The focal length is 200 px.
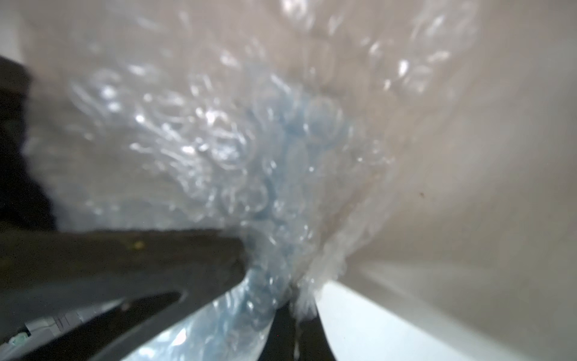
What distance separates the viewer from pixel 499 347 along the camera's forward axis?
0.071 meters

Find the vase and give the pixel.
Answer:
(290, 146)

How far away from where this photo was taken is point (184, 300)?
69 millimetres

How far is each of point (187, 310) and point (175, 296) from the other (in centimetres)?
1.0

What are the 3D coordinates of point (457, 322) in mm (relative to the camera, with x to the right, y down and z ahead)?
(63, 51, 77)

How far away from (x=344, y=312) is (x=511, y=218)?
0.254ft

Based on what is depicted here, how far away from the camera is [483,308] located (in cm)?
7.1

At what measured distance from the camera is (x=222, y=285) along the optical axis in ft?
0.281

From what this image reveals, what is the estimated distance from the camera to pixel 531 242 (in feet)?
0.198

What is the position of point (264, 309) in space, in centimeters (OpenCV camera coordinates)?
(-1.2, 5.4, 8.9)

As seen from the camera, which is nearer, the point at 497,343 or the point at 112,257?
the point at 112,257

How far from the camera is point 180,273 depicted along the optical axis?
0.062 metres

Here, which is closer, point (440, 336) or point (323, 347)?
point (323, 347)

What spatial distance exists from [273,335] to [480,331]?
0.246ft

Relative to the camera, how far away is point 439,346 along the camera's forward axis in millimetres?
83

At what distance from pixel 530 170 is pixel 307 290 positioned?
3.22 inches

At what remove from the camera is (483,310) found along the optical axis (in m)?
0.071
